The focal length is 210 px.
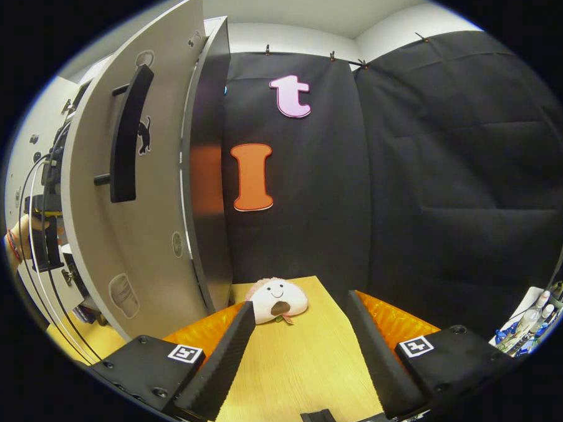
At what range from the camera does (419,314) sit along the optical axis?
0.66 m

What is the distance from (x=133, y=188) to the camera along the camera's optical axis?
134 millimetres

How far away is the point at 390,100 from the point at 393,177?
0.48 meters

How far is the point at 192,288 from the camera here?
0.33 meters

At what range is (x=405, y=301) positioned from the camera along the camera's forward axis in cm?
74.5

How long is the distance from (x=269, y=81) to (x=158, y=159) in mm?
874

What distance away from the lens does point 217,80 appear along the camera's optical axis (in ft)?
1.57

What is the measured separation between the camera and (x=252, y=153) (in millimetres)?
813

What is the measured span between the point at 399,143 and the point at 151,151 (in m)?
0.95

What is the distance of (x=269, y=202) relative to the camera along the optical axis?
85.4 centimetres

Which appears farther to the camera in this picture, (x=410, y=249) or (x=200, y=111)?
(x=410, y=249)

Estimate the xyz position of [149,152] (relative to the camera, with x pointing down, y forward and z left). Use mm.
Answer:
(-89, 211, 177)

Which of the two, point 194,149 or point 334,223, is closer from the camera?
point 194,149

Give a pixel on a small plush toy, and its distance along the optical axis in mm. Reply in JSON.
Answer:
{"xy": [276, 299], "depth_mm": 546}

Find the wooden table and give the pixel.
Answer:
[293,372]

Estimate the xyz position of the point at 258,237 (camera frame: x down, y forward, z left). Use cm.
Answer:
(12.9, 85.5, 10.1)

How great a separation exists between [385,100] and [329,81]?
0.33m

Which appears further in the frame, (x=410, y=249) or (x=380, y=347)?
(x=410, y=249)

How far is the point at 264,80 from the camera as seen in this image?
0.80 meters
